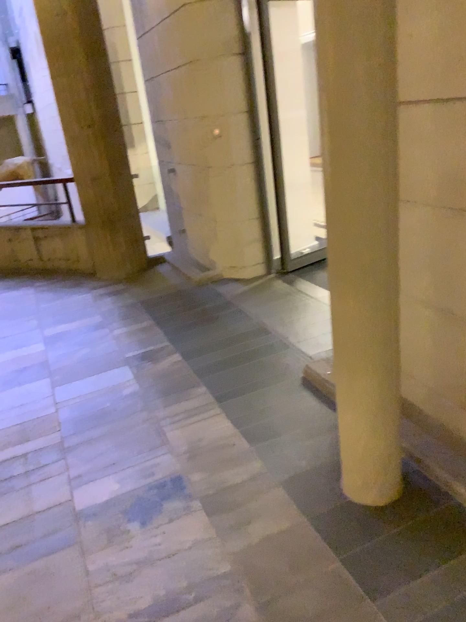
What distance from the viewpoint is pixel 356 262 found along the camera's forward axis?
1547mm

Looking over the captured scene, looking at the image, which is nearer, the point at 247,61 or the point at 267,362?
the point at 267,362

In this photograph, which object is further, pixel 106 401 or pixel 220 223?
pixel 220 223

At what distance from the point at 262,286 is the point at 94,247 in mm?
1726

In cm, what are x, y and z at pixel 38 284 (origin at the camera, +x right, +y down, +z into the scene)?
(-183, -19, 491)

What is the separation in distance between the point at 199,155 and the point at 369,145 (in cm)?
303

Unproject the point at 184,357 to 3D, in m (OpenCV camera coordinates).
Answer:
(-0.29, 0.32, 3.14)

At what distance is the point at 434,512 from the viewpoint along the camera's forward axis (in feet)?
5.83

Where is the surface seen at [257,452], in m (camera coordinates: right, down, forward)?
(0.11, 0.63, 2.22)

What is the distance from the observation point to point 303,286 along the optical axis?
13.2 feet

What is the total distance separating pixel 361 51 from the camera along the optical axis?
4.39 ft

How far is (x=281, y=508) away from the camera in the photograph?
190cm

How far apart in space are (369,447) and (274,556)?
48 cm

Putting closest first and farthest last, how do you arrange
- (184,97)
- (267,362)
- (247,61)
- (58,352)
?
(267,362)
(58,352)
(247,61)
(184,97)

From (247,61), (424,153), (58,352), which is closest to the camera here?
(424,153)

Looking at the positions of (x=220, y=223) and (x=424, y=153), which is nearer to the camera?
(x=424, y=153)

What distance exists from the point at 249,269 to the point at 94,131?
1799 millimetres

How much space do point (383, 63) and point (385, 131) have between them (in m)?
0.18

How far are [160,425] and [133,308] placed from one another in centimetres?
171

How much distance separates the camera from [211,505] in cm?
196

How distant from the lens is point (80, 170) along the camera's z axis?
15.1 ft

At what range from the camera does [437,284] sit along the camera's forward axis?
208 cm

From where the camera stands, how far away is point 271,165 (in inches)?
163
